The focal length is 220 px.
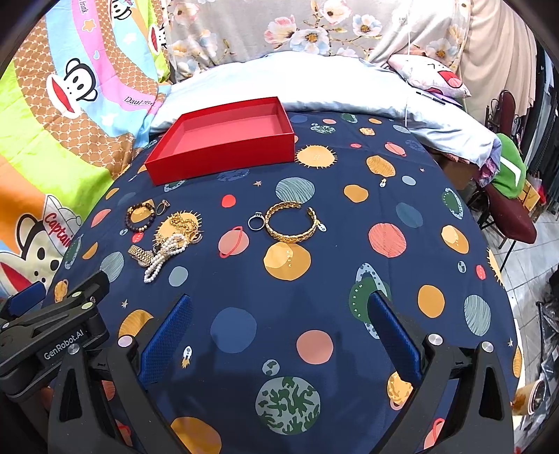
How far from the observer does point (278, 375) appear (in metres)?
0.146

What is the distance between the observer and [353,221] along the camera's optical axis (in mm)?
241

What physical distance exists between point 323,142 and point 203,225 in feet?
0.835

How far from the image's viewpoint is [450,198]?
26.0cm

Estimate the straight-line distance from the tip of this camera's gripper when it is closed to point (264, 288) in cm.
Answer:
7.1

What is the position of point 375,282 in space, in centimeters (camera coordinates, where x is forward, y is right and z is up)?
(19.1, 9.0, -4.5)

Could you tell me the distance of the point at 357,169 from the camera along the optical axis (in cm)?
30.6

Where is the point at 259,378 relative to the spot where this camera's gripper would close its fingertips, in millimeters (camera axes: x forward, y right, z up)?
(16, -18, -78)

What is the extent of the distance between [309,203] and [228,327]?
0.171 metres

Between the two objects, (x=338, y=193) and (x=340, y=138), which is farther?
(x=340, y=138)

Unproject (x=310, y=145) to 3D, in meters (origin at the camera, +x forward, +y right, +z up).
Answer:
(0.353, 0.051, 0.156)

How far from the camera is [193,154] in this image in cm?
28.6

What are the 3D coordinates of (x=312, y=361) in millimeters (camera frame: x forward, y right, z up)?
(152, 25, -102)

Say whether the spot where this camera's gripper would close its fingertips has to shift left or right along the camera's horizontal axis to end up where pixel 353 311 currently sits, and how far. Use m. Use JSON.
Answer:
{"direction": "right", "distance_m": 0.063}

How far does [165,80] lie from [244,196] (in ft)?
3.415

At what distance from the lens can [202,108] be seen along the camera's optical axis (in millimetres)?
466

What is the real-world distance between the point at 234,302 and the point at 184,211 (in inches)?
6.09

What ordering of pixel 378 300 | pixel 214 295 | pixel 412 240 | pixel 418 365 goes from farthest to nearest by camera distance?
pixel 412 240 → pixel 214 295 → pixel 378 300 → pixel 418 365

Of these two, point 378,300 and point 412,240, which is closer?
point 378,300

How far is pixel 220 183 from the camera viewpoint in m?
0.302

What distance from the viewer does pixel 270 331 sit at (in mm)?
171

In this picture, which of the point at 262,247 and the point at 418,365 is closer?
the point at 418,365

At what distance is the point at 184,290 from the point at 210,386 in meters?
0.099

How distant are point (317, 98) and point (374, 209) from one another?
1.211 feet

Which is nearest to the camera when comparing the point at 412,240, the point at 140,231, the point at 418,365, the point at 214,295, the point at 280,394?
the point at 418,365

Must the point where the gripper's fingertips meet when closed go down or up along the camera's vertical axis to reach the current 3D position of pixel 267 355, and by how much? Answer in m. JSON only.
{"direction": "down", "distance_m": 0.062}

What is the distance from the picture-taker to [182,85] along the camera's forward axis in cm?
74.3
